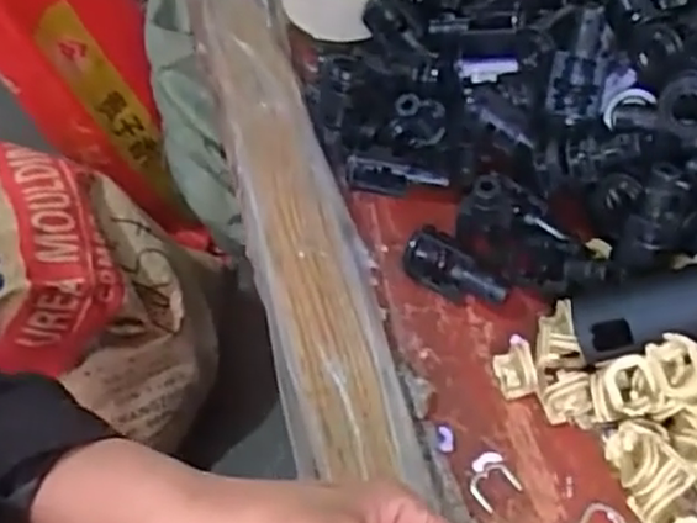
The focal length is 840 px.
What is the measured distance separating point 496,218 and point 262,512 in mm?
180

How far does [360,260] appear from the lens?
41.9 cm

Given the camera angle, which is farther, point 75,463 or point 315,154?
point 315,154

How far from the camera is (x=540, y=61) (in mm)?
406

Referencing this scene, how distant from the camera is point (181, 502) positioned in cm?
27.9

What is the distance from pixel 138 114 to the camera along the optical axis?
1.068m

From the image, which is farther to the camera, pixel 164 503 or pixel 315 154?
pixel 315 154

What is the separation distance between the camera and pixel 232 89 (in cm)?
48.2

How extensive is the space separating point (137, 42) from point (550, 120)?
761 mm

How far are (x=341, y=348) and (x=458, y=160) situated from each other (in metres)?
0.123

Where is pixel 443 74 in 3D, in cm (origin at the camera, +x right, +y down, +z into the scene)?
(5.1, -9.8, 43.9)

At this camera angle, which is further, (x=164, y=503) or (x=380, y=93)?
(x=380, y=93)

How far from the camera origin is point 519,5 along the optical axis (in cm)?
41.7

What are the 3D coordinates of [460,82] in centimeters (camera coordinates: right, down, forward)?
(6.1, -9.6, 44.3)

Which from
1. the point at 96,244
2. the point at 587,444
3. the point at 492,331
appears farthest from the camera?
the point at 96,244

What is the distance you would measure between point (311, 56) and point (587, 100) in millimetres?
200

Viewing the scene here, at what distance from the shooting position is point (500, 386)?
378 millimetres

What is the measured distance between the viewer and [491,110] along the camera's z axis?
41.2 centimetres

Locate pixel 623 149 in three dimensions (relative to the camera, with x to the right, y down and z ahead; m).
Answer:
(0.124, -0.050, 0.364)

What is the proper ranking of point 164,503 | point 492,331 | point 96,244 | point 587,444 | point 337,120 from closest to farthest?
point 164,503 → point 587,444 → point 492,331 → point 337,120 → point 96,244

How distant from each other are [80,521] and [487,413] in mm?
173

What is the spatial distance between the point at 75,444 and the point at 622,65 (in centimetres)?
28.4

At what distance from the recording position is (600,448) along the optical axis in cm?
35.3
